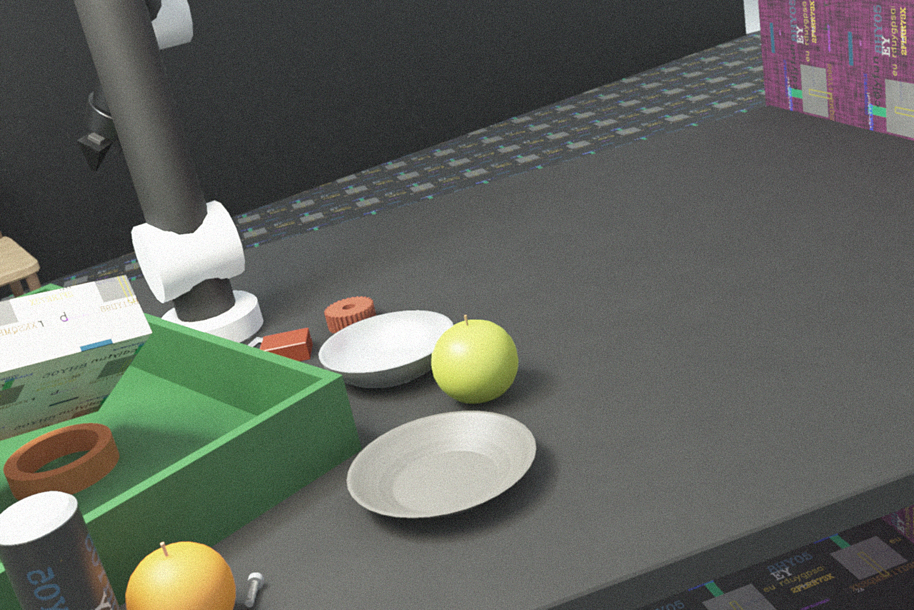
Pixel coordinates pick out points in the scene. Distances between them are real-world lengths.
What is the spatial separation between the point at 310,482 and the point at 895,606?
1089mm

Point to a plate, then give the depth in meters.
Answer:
(441, 464), 0.842 meters

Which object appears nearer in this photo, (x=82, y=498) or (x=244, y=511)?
(x=244, y=511)

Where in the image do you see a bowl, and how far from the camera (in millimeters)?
[385, 348], 1070 millimeters

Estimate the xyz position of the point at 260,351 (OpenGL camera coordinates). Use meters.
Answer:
(-0.185, -0.044, -0.953)

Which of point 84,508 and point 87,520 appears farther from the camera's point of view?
point 84,508

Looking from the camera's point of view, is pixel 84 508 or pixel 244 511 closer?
pixel 244 511

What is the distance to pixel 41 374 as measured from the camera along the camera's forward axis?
82.6 centimetres

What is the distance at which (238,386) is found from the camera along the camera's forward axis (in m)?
0.995

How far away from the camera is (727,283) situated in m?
1.074

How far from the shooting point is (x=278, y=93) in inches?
172.36

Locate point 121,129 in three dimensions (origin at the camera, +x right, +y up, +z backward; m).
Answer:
(-0.362, 0.189, -1.096)

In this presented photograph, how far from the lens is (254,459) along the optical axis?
0.819 metres

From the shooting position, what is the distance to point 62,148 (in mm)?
3937

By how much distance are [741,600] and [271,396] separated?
0.995 meters

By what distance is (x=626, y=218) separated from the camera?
1.323m

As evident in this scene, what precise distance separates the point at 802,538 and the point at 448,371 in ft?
1.092

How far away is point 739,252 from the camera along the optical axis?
114.5 centimetres

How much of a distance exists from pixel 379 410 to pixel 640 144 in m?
0.846
